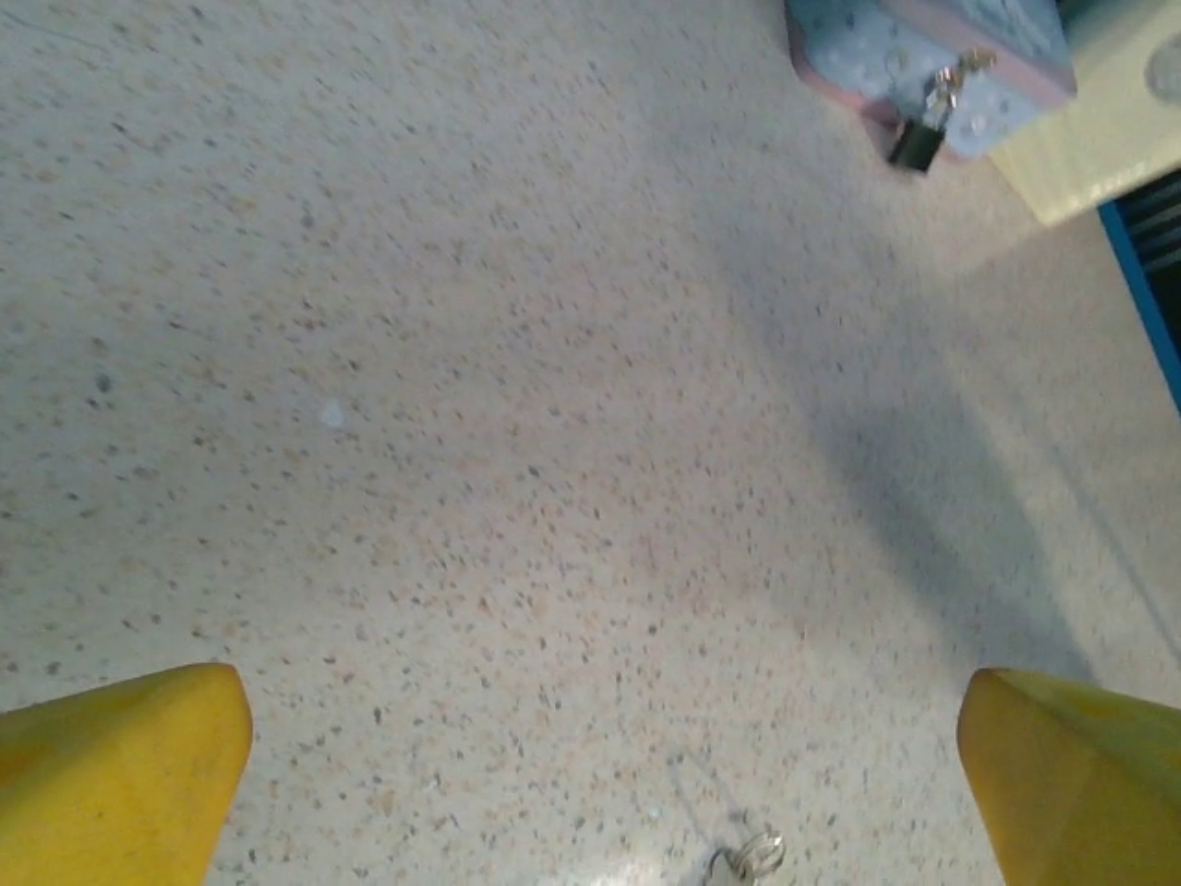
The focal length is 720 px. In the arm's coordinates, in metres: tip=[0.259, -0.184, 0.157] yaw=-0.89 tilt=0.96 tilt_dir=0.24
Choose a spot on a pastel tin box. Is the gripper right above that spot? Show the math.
Pastel tin box: pixel (871, 54)
Going straight down, the gripper lands at: (345, 707)
Error right in the image ~ 0.241 m
Error up in the image ~ 0.356 m
Image right, in the arm's axes = (cos(yaw), sin(yaw)) = (cos(-0.89), sin(-0.89)) = (0.629, -0.777)
Image up, in the arm's axes = (-sin(yaw), cos(yaw)) = (0.777, 0.629)
Move = error right * image right + error up * image up = 0.241 * (0.629, -0.777) + 0.356 * (0.777, 0.629) = (0.428, 0.037) m
New position = tip + move = (0.259, -0.184) + (0.428, 0.037) = (0.687, -0.147) m
Length of the move = sqrt(0.428**2 + 0.037**2) = 0.430 m
Lined up (within 0.02 m)? 0.430 >= 0.02, so no
